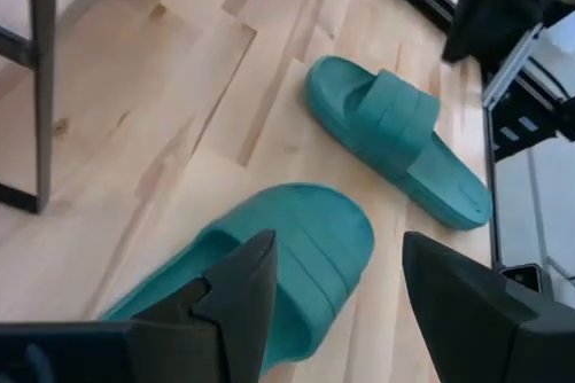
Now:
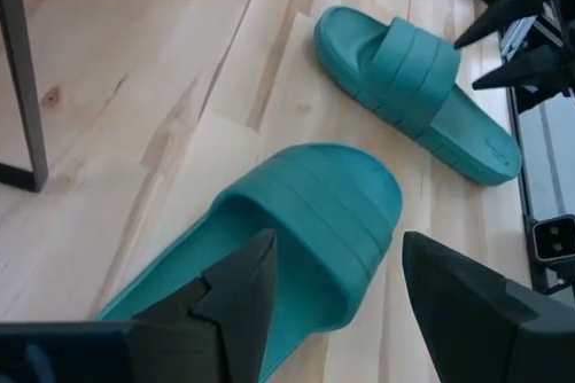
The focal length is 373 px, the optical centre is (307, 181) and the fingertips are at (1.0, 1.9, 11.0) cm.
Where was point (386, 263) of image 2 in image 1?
[355, 298]
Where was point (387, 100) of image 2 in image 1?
[369, 145]
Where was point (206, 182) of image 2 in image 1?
[192, 215]
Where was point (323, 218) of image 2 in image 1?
[296, 256]
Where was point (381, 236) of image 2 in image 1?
[350, 275]
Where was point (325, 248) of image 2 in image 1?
[295, 284]
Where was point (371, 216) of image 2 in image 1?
[342, 256]
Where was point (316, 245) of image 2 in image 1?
[287, 282]
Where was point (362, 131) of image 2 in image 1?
[344, 173]
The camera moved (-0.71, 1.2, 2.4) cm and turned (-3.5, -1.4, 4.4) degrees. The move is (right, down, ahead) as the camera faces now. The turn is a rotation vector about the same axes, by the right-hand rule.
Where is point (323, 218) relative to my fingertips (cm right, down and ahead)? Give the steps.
Match in image 1: (296, 256)
Lens distortion: small
Corrected for the turn = (296, 256) rotated by (3.5, 1.4, -4.4) degrees = (310, 233)
Shift in y = 233 - 218 = 15 px
Pixels from centre = 233 - 181 = 52 px
Depth = (focal length * move down - pixels from centre * move ahead) / shift = (373 * 1.2 - 52 * 2.4) / 15 = (447.6 - 124.8) / 15 = 322.8 / 15 = 21.5 cm
Right of the camera = (x - centre x) * depth / focal length = (323 - 307) * 21.5 / 373 = 0.9 cm
Down from the camera = (y - centre y) * depth / focal length = (218 - 181) * 21.5 / 373 = 2.1 cm
Offset = (right, down, depth) - fingertips = (0.9, 2.1, 21.5) - (1.0, 1.9, 11.0) = (-0.1, 0.2, 10.5) cm
Between the fingers? no
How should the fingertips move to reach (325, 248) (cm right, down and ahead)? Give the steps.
Match in image 1: (295, 284)
Lens distortion: small
Corrected for the turn = (295, 284) rotated by (3.5, 1.4, -4.4) degrees = (311, 260)
Shift in x = 311 - 325 = -14 px
Pixels from centre = 311 - 307 = 4 px
Depth = (focal length * move right - pixels from centre * move ahead) / shift = (373 * (-0.71) - 4 * 2.4) / (-14) = (-264.83 - 9.6) / (-14) = -274.43 / (-14) = 19.6 cm
Right of the camera = (x - centre x) * depth / focal length = (325 - 307) * 19.6 / 373 = 0.9 cm
Down from the camera = (y - centre y) * depth / focal length = (248 - 181) * 19.6 / 373 = 3.5 cm
Offset = (right, down, depth) - fingertips = (0.9, 3.5, 19.6) - (1.0, 1.9, 11.0) = (-0.1, 1.6, 8.6) cm
Between the fingers? no
